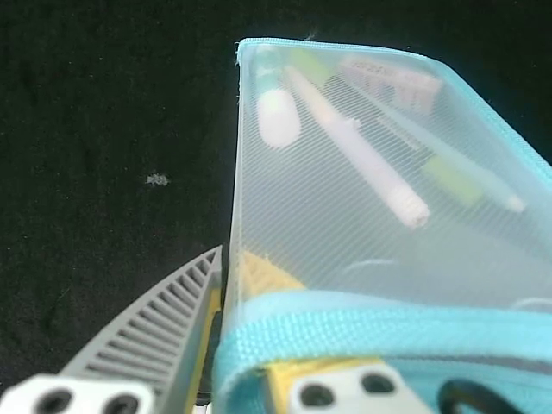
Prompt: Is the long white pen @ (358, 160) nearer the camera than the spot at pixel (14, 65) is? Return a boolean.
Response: true

